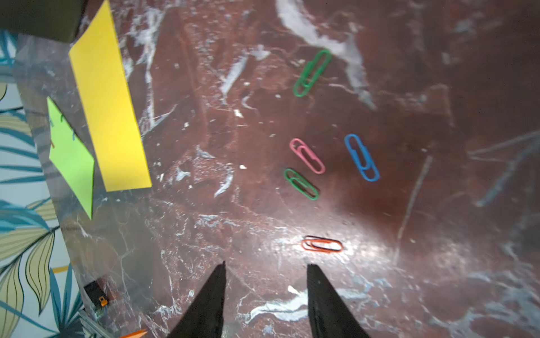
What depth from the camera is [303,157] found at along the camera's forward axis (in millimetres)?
127

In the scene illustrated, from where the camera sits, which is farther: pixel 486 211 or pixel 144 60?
pixel 144 60

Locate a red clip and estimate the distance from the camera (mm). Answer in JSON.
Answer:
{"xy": [321, 244], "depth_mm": 133}

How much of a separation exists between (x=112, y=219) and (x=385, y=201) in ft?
1.347

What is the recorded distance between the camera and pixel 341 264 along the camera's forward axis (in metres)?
0.128

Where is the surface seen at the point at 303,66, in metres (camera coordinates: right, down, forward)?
(0.024, -0.058, 0.118)

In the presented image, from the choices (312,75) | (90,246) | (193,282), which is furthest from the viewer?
(90,246)

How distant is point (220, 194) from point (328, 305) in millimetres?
129

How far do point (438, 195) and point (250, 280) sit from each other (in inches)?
6.10

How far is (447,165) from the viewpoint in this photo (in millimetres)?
91

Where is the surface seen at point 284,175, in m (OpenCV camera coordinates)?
(0.014, 0.006, 0.138)

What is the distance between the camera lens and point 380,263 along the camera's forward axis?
11.5 cm

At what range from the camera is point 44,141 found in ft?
1.588

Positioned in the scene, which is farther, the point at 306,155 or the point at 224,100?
the point at 224,100

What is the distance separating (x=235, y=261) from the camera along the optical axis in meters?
0.182

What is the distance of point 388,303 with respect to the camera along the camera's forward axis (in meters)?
0.117

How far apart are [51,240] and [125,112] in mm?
681

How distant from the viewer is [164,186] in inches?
8.89
